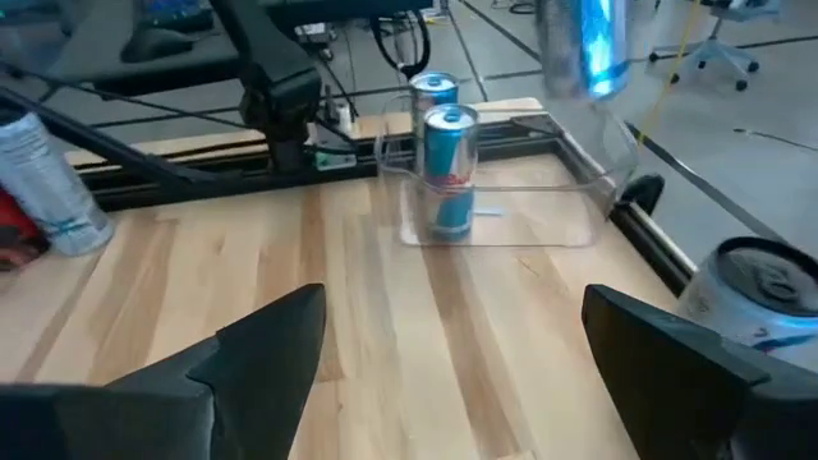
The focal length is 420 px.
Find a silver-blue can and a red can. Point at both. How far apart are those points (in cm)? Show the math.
Silver-blue can: pixel (450, 119), depth ≈ 38.7 cm
Red can: pixel (23, 243), depth ≈ 43.8 cm
Difference in the image plane ≈ 46.7 cm
Depth difference = 43.8 − 38.7 = 5.1 cm
Distance = √(difference in the image plane² + depth difference²) = √(46.7² + 5.1²) = 47.0 cm
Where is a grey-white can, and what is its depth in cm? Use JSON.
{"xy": [41, 180], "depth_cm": 40.4}
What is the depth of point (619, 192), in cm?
41.9
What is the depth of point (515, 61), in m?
3.116
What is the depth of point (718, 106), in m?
2.505
